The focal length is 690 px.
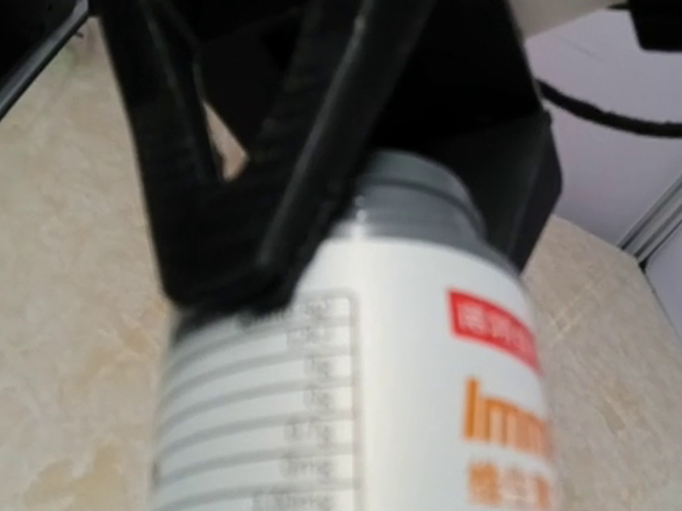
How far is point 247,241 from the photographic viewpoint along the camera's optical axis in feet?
0.25

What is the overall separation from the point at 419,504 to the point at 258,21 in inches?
3.28

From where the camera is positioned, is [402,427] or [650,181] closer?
[402,427]

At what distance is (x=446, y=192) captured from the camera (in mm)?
93

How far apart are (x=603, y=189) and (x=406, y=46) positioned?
84.8 cm

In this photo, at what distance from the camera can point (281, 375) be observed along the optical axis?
0.07 m

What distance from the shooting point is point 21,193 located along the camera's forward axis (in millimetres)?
383

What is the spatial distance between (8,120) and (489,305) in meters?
0.42

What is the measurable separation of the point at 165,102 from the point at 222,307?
33mm

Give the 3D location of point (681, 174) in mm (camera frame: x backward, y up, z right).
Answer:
(-855, 105, 449)

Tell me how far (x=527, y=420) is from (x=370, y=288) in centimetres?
2.4

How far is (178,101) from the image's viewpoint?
9.3cm

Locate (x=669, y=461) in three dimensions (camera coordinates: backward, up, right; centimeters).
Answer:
(-54.0, -17.5, 27.6)

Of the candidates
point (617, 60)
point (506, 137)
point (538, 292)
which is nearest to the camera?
point (506, 137)

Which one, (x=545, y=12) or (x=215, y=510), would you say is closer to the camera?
(x=215, y=510)

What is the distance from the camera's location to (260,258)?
7.4cm

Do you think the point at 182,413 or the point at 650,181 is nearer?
the point at 182,413

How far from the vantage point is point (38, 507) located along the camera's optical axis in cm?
26.1

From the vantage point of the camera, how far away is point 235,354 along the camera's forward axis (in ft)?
0.24

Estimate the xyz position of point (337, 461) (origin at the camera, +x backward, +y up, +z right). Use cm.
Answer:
(-6.5, -2.0, 0.0)

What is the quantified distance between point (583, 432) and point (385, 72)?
1.585ft

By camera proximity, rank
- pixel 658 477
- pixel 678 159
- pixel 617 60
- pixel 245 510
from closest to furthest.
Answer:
pixel 245 510
pixel 658 477
pixel 617 60
pixel 678 159

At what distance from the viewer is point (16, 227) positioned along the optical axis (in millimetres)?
362
